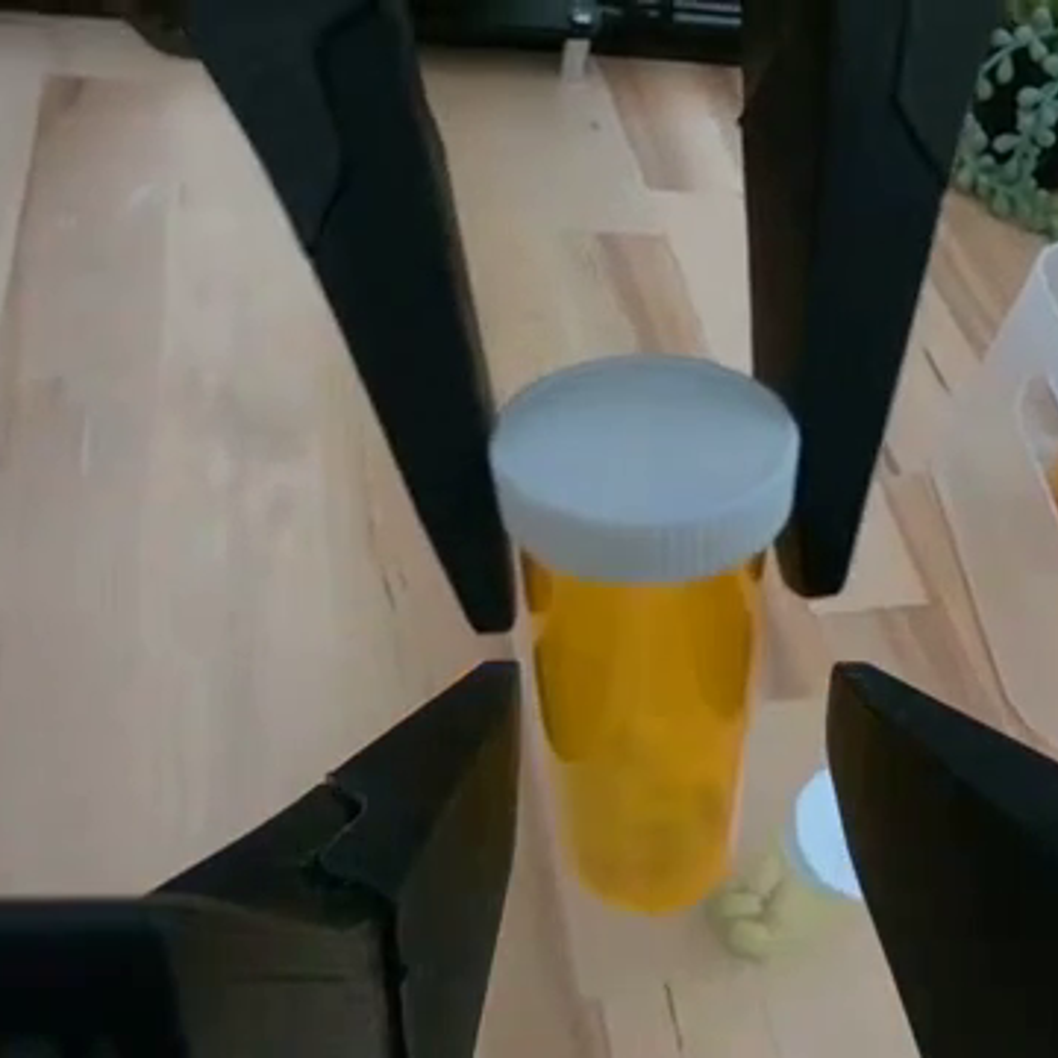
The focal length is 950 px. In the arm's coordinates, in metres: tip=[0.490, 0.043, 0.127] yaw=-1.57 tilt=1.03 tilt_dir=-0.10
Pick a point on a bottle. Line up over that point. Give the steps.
Bottle: at (642, 662)
Where the gripper would land: (689, 691)
Error right in the image ≈ -0.011 m
Error up in the image ≈ -0.013 m, after correcting for the viewing angle (in raw pixels, the point is above the landing spot)
Image right, in the arm's axes = (cos(yaw), sin(yaw)) = (cos(-1.57), sin(-1.57)) = (0.001, -1.000)
Image up, in the arm's axes = (-sin(yaw), cos(yaw)) = (1.000, 0.001)
Move = error right · image right + error up · image up = -0.011 · (0.001, -1.000) + (-0.013) · (1.000, 0.001) = (-0.013, 0.011) m
New position = tip + move = (0.490, 0.043) + (-0.013, 0.011) = (0.477, 0.054) m
Distance to move = √((-0.013)² + 0.011²) = 0.017 m
Already lined up (within 0.02 m)? 0.017 < 0.02, so yes
